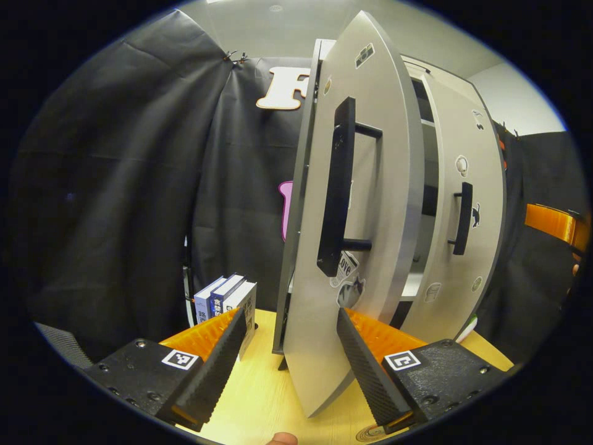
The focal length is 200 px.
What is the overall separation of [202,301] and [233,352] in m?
0.354

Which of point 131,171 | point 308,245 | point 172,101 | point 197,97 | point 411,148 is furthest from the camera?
point 197,97

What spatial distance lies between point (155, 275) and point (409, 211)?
25.25 inches

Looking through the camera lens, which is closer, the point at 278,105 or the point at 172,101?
the point at 172,101

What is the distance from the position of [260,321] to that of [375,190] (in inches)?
28.51

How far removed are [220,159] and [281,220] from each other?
13.69 inches

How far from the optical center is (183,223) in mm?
586

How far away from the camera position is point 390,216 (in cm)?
11.2

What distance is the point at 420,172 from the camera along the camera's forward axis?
0.311 ft

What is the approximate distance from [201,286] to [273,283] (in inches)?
11.51

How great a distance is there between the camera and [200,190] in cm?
64.6

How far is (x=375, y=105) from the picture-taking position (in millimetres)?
128

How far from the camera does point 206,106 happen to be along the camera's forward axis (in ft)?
1.855

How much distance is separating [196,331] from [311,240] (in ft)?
0.686

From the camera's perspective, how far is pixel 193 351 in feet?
0.221

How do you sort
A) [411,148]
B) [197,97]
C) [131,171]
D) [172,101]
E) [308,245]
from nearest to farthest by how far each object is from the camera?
[411,148] < [308,245] < [131,171] < [172,101] < [197,97]

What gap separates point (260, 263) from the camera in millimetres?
719

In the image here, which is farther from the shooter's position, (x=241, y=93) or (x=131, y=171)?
(x=241, y=93)

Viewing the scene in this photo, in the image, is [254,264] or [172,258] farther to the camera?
[254,264]

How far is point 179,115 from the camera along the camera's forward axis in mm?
459

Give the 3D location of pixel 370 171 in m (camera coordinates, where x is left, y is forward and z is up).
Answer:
(-0.056, 0.139, 0.044)

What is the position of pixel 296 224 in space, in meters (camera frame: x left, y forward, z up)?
(0.000, 0.336, -0.003)

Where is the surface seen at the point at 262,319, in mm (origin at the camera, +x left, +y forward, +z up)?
(130, 678, -427)
